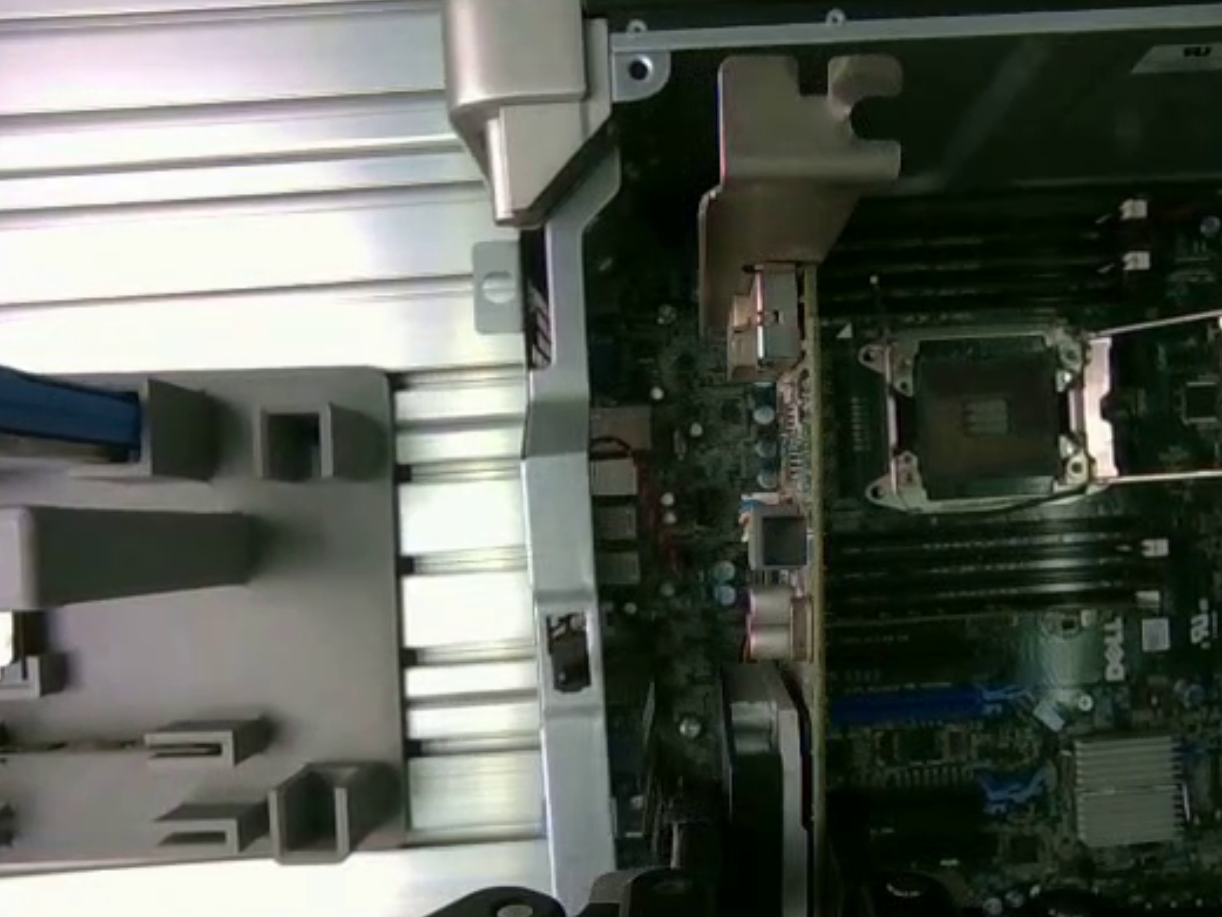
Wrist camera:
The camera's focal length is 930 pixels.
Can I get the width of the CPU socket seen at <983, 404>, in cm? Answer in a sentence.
A grasp on the CPU socket seen at <983, 404> requires a jaw opening of about 7.9 cm.
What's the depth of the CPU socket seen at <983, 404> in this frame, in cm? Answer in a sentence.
In camera coordinates, the CPU socket seen at <983, 404> has a depth of 38.0 cm.
